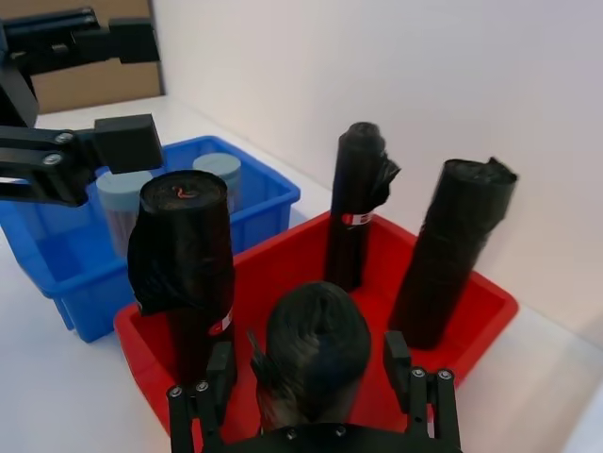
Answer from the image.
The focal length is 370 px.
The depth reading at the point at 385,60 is 390 mm.
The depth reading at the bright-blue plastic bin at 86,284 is 260 mm.
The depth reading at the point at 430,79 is 363 mm.
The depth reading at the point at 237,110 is 617 mm.
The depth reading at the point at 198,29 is 612 mm.
